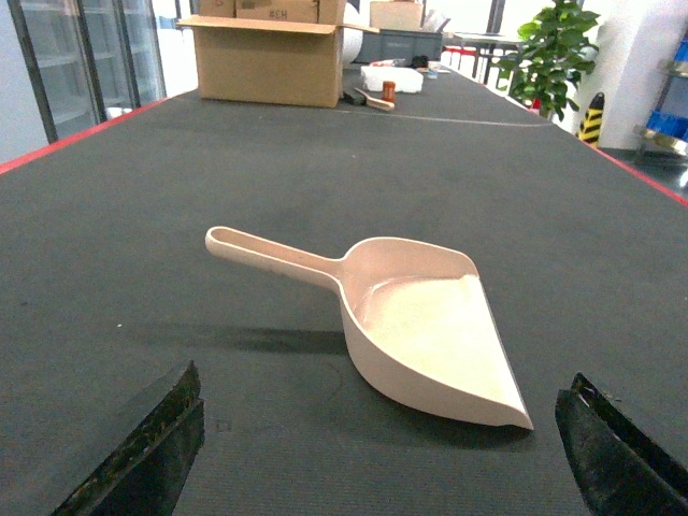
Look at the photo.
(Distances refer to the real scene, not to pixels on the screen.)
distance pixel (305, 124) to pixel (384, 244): 93.6 cm
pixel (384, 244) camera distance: 46.8 cm
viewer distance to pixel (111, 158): 87.0 cm
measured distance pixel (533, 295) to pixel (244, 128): 94.8 cm
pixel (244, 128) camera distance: 118.0 cm
